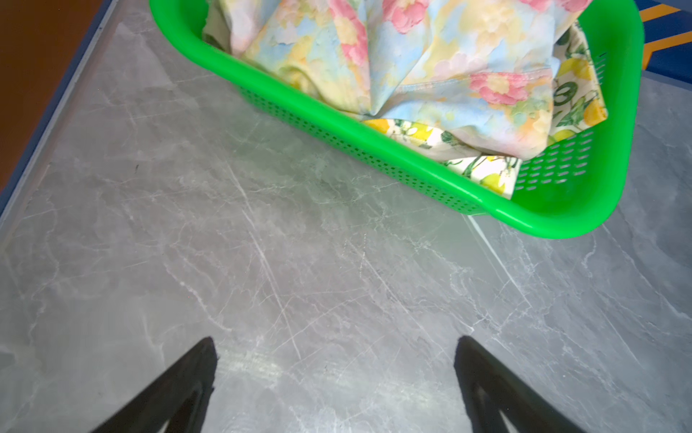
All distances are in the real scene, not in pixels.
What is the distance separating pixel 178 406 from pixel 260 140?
0.229 meters

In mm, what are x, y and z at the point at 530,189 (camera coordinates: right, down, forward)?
(184, -20, 230)

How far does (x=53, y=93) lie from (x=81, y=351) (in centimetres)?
27.4

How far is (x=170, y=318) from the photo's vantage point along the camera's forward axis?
0.215 m

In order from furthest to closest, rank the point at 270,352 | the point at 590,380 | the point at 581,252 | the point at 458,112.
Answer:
the point at 581,252 > the point at 590,380 > the point at 270,352 > the point at 458,112

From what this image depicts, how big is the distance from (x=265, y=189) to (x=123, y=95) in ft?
0.582

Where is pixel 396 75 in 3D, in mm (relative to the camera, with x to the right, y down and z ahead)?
(48, -104, 197)

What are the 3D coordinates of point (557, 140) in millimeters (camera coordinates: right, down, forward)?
(201, -61, 220)

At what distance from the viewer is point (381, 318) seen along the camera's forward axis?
9.17 inches

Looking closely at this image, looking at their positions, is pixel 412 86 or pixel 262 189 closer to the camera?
pixel 412 86

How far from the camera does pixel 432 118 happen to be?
189 mm

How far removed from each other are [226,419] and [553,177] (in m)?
0.343

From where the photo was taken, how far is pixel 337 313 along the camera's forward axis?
0.230 metres

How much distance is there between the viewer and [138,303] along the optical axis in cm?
21.5

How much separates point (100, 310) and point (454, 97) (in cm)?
34.1

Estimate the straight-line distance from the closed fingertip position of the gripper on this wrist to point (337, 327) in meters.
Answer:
0.142

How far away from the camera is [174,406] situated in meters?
0.068

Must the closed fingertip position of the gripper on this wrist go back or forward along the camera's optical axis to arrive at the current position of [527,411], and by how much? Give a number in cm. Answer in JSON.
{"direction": "back", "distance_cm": 3.0}

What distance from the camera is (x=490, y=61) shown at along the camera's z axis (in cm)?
19.8

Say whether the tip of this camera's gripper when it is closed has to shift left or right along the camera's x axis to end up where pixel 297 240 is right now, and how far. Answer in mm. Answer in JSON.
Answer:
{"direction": "left", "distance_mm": 39}

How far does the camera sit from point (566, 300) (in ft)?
0.839

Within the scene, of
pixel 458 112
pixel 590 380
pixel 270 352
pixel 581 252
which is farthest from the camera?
pixel 581 252

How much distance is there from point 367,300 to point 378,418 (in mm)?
94

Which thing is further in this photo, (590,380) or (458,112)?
(590,380)

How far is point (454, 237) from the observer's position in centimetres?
25.8

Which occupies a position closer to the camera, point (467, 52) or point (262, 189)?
point (467, 52)

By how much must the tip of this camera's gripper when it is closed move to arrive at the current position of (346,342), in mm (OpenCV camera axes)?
(9, 62, 131)
